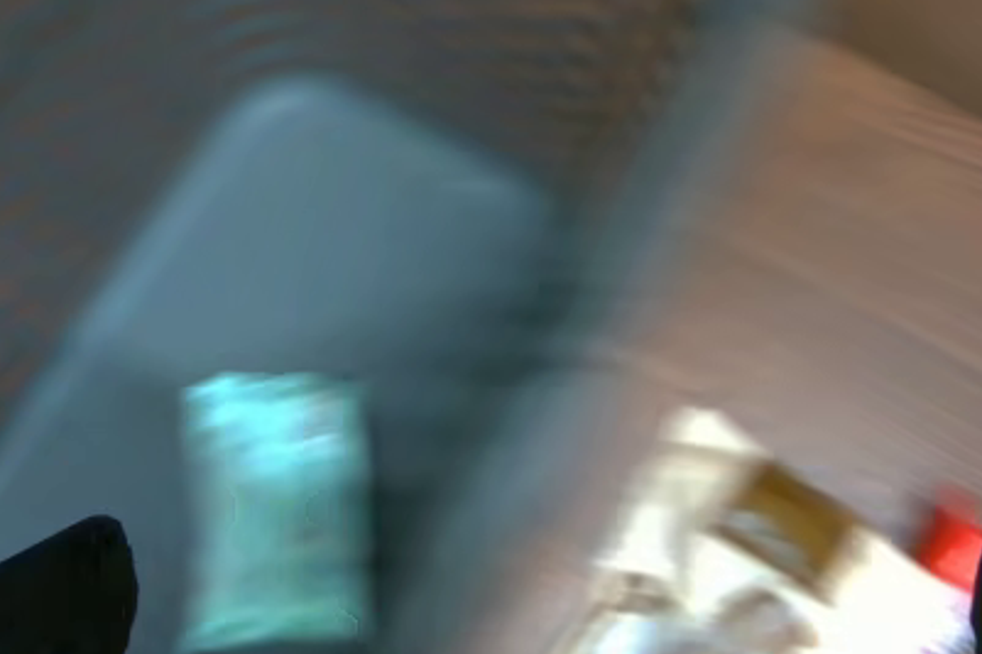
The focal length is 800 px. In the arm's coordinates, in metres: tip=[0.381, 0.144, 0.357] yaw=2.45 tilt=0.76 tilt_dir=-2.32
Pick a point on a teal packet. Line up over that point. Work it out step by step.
Teal packet: pixel (268, 513)
Spot straight below the gripper: (503, 538)
Error right in the picture ~ -0.125 m
Error up in the picture ~ 0.011 m
Picture right, in the arm's axes = (cos(yaw), sin(yaw)) = (cos(2.45), sin(2.45)) = (-0.770, 0.638)
Picture up, in the arm's axes = (-sin(yaw), cos(yaw)) = (-0.638, -0.770)
Move = error right * picture right + error up * picture up = -0.125 * (-0.770, 0.638) + 0.011 * (-0.638, -0.770) = (0.089, -0.088) m
New position = tip + move = (0.381, 0.144) + (0.089, -0.088) = (0.470, 0.056) m
Distance to move = sqrt(0.089**2 + (-0.088)**2) = 0.125 m
Already lined up (within 0.02 m)? 0.125 >= 0.02, so no
